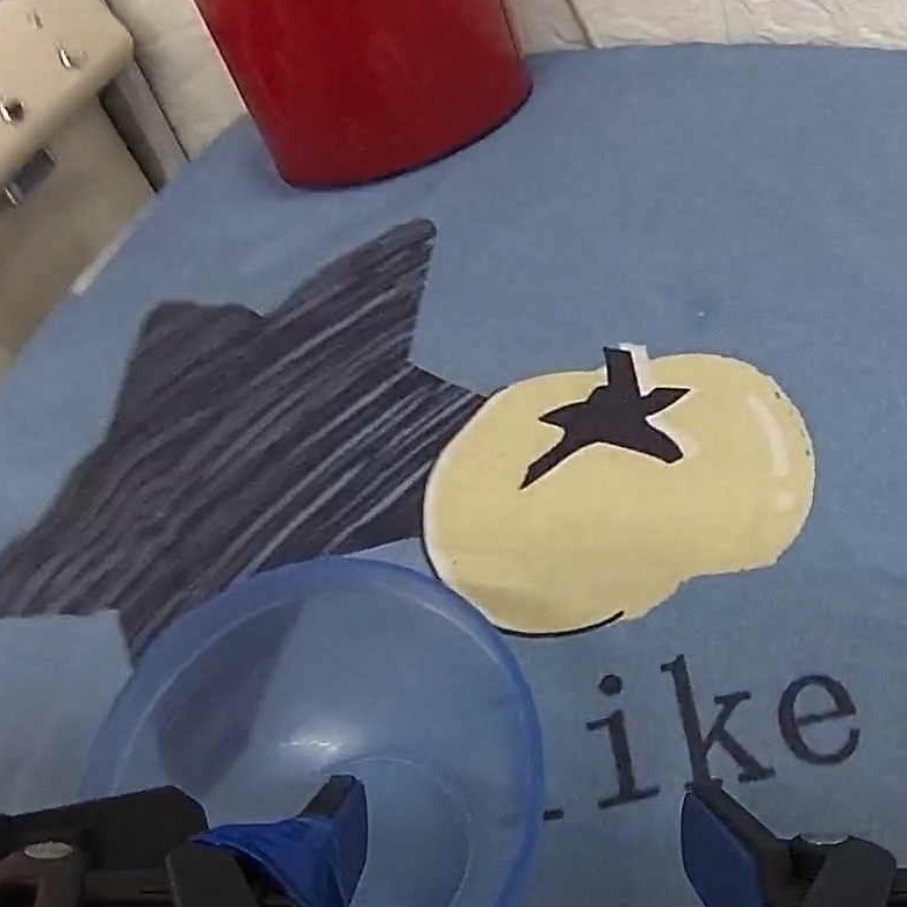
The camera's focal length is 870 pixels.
Q1. Seen from behind a backlit sign showing this photo, does the printed cream circle appear to the right or left of the printed dark star?
A) left B) right
A1. A

Q2. Panning which way, left or right, would be sensible if you want the printed cream circle centred in the shot?
A) left B) right
A2. B

Q3. Counting pixel columns from the left edge, does the printed dark star come before the middle column?
A) yes B) no
A3. A

